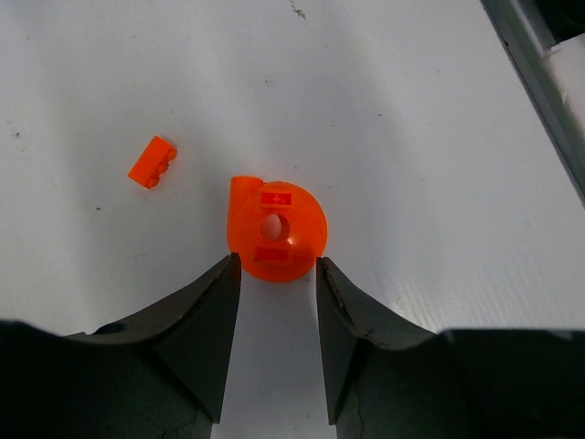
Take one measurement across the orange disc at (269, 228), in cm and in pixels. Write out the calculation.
True span ≈ 4.4 cm
Endpoints: (228, 226), (326, 233)
Span in pixels = √((326 − 228)² + (233 − 226)²) = 98 px
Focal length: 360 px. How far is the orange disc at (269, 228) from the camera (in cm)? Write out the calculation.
Depth = focal length × true span / span in pixels = 360 × 4.4 / 98 = 16.2 cm
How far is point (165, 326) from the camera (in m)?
0.078
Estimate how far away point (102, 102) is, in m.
0.180
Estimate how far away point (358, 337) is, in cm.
7.0
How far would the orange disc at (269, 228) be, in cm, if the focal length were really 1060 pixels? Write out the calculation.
Depth = focal length × true span / span in pixels = 1060 × 4.4 / 98 = 47.6 cm
